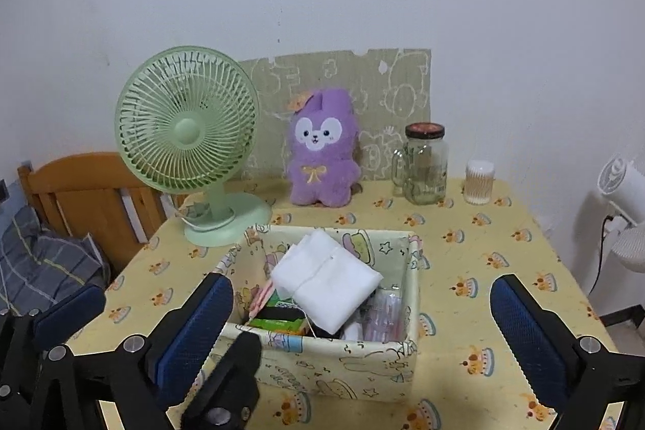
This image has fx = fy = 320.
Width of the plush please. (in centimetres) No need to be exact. 12
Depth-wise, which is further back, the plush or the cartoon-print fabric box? plush
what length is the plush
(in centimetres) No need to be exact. 22
